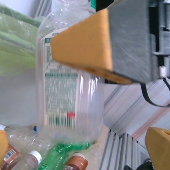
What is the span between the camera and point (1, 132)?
8.5cm

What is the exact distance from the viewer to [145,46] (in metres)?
0.09

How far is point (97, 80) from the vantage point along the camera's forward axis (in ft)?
0.36

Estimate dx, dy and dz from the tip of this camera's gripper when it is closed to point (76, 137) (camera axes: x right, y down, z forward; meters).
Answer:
(0.000, 0.007, 0.012)

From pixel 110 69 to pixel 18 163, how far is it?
350 mm

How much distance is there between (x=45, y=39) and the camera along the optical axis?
107 millimetres

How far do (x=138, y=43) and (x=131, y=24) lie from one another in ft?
0.04

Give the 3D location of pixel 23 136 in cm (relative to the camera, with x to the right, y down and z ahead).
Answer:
(-18.4, 15.3, 39.8)

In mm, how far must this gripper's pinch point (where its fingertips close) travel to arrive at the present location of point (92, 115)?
21

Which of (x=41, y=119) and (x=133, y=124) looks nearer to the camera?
(x=41, y=119)

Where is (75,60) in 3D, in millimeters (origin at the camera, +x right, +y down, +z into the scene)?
(-6, -15, 86)

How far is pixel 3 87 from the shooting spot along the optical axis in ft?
1.00

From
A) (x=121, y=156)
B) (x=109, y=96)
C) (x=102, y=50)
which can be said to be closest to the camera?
(x=102, y=50)

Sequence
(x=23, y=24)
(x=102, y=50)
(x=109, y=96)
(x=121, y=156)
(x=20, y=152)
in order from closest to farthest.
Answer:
(x=102, y=50) → (x=20, y=152) → (x=23, y=24) → (x=121, y=156) → (x=109, y=96)

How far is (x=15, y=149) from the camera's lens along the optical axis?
13.32 inches

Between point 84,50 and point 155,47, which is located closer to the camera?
point 84,50

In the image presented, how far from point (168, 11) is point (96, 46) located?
0.07 m

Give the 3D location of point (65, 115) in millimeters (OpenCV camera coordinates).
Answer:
(-15, 24, 104)

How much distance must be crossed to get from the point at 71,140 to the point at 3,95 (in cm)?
28.6

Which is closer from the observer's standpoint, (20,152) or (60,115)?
(60,115)

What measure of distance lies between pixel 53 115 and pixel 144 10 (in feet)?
0.31

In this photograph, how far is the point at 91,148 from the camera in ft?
1.82

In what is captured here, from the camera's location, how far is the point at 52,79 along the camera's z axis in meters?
0.10

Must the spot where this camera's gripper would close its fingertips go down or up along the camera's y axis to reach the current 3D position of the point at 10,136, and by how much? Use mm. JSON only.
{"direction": "down", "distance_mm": 113}

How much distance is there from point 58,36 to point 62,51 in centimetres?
1.0

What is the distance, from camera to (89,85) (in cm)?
10.4

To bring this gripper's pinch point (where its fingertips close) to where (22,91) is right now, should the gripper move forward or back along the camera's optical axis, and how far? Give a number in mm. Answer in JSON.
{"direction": "forward", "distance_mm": 235}
